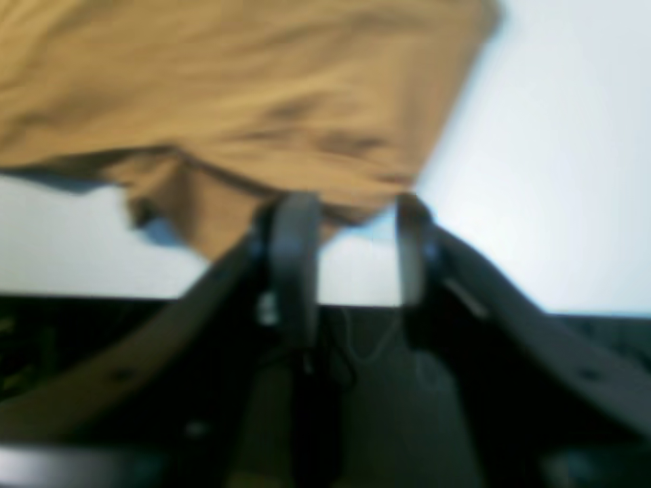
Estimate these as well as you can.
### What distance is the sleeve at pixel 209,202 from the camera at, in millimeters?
238mm, roughly.

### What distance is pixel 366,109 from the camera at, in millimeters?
217mm, roughly.

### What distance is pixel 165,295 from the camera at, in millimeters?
235mm, roughly.

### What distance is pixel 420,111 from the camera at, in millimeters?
211mm, roughly.

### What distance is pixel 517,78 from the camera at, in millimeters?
201mm, roughly.

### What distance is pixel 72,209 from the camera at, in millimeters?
272mm, roughly.

